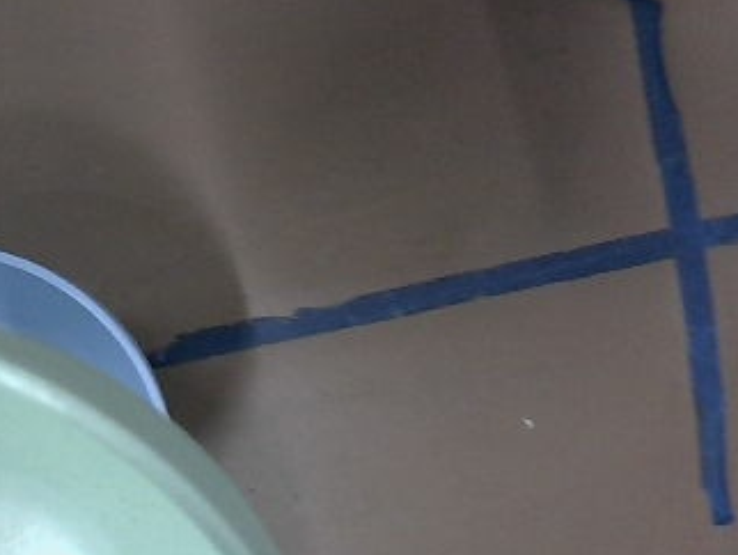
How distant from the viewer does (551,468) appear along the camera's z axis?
0.376 m

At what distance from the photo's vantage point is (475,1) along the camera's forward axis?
35.4cm

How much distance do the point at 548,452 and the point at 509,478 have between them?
0.63 inches

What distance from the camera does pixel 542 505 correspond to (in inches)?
14.90

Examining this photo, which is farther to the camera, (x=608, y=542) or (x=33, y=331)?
(x=608, y=542)

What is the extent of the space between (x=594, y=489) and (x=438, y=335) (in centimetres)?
7.8

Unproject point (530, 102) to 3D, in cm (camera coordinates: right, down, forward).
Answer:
(5.2, -5.6, 35.9)

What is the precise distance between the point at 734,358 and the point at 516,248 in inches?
3.27

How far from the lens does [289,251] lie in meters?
0.363

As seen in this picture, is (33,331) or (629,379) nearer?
(33,331)

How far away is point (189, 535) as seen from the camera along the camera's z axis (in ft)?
0.536

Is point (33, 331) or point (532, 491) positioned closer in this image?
point (33, 331)

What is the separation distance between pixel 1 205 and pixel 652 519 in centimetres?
25.3

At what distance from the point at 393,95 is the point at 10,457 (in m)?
0.216

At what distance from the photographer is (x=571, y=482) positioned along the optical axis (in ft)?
1.238

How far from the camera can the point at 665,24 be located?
356 millimetres

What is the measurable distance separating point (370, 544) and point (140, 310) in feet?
0.387

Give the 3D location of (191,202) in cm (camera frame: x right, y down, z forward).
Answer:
(-6.0, -2.5, 36.0)

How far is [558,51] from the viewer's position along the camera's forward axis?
1.170ft

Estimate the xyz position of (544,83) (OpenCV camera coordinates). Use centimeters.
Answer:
(5.6, -6.2, 35.8)

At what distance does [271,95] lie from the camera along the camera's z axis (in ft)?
1.168
